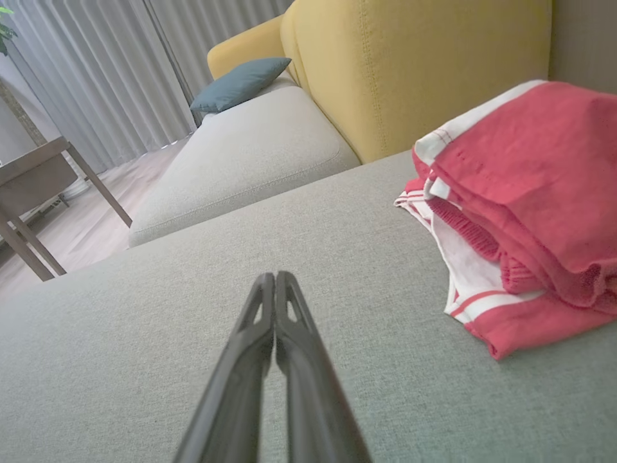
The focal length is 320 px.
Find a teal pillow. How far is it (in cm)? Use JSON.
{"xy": [252, 76], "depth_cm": 160.7}
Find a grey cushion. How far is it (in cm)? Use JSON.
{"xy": [67, 383], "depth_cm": 29.8}
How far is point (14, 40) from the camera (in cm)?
312.8
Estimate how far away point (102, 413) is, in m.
0.26
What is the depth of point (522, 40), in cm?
46.1
